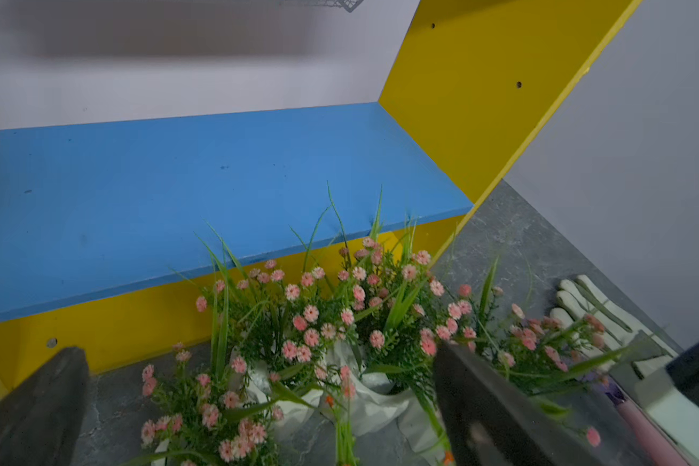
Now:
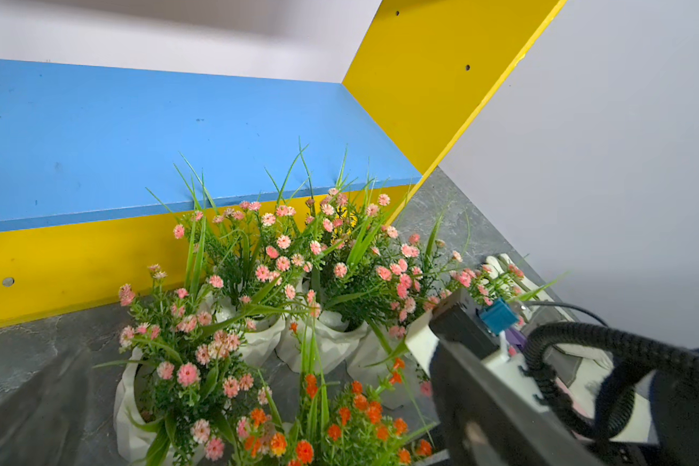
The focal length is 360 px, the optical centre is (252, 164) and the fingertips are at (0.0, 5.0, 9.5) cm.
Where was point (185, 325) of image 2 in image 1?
[207, 418]
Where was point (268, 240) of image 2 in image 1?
[295, 309]
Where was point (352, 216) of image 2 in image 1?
[389, 274]
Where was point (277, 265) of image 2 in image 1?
[305, 339]
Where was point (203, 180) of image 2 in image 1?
[225, 241]
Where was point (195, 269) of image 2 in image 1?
[220, 342]
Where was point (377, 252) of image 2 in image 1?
[420, 310]
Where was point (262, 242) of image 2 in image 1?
[289, 311]
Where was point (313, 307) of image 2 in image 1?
[348, 386]
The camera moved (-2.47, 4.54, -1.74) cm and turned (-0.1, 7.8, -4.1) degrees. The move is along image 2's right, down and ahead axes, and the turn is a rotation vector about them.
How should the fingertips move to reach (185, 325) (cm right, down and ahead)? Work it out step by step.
Match in image 1: (207, 418)
Lens distortion: small
Without the rotation = (207, 418) rotated by (0.1, -7.8, 4.1) degrees = (137, 419)
Parallax in y = 419 - 325 = 94 px
Pixels from centre = 419 - 164 = 255 px
Depth = (focal length * move down - pixels from centre * move ahead) / parallax = (360 * 4.54 - 255 * (-1.74)) / 94 = (1634.4 - (-443.7)) / 94 = 2078.1 / 94 = 22.1 cm
Right of the camera ~ -4.1 cm
Down from the camera ~ 9.3 cm
From the fingertips = (right, down, depth) - fingertips = (-4.1, 9.3, 22.1) - (0.0, 5.0, 9.5) = (-4.1, 4.3, 12.6) cm
Is that point where the fingertips would close? no
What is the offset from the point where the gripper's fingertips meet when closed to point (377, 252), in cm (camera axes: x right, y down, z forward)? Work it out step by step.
Match in image 1: (420, 310)
Lens distortion: small
Without the rotation = (420, 310) rotated by (0.1, -7.8, 4.1) degrees = (353, 311)
Parallax in y = 311 - 252 = 59 px
Pixels from centre = 311 - 164 = 147 px
Depth = (focal length * move down - pixels from centre * move ahead) / parallax = (360 * 4.54 - 147 * (-1.74)) / 59 = (1634.4 - (-255.78)) / 59 = 1890.18 / 59 = 32.0 cm
Right of the camera ~ 11.1 cm
Down from the camera ~ 7.3 cm
From the fingertips = (right, down, depth) - fingertips = (11.1, 7.3, 32.0) - (0.0, 5.0, 9.5) = (11.1, 2.3, 22.5) cm
Is that point where the fingertips would close? no
